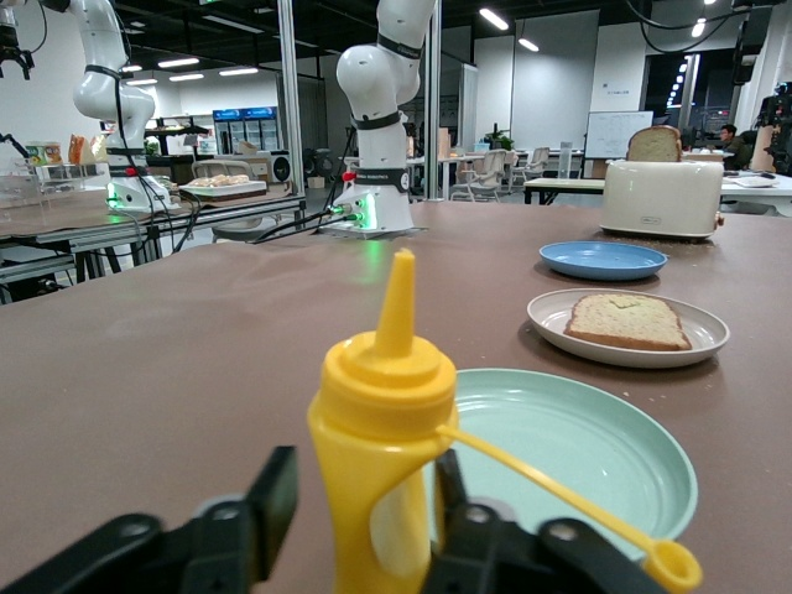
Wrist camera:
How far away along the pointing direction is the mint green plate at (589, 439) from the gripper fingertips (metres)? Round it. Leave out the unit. 0.16
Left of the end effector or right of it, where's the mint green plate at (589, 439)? right
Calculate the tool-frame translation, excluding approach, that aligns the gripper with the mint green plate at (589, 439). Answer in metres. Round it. right by 0.14, then down by 0.06
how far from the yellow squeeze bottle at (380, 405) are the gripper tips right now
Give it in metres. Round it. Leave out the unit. 0.06
